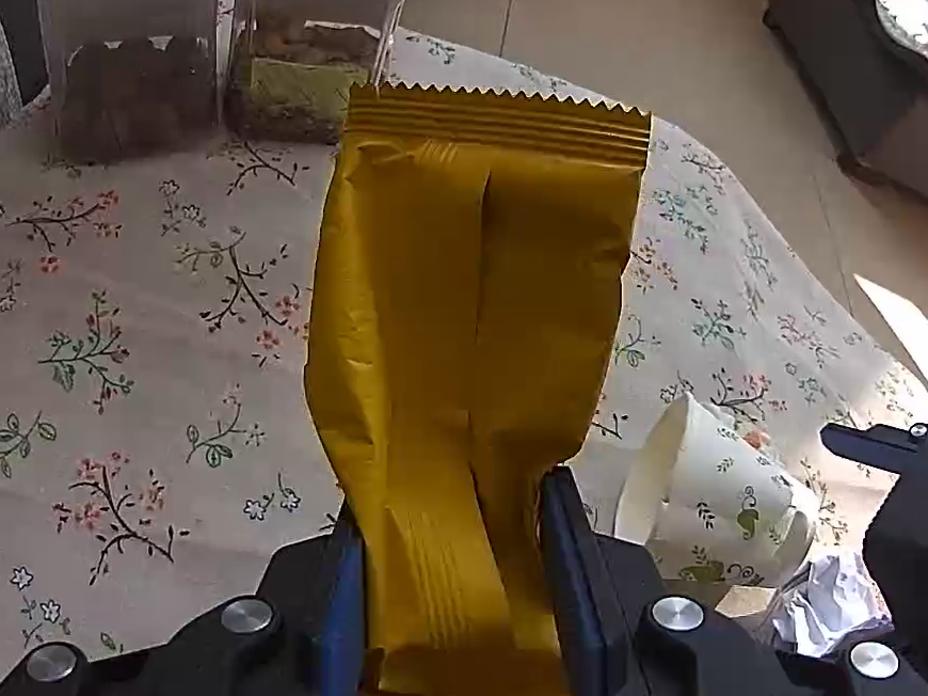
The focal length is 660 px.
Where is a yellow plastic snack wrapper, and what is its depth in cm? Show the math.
Pixel: (477, 219)
Edge pixels: (307, 393), (586, 429)
Apparent size = √((586 - 307)² + (429 - 393)²) = 281 px
Physical size ≈ 4.7 cm
Depth = focal length · physical size / apparent size = 660 · 4.7 / 281 = 11.0 cm
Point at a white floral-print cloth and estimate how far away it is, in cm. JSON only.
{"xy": [75, 445], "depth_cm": 23.5}
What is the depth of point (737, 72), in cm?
111.4
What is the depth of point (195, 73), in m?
0.298
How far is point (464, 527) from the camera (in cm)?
10.5
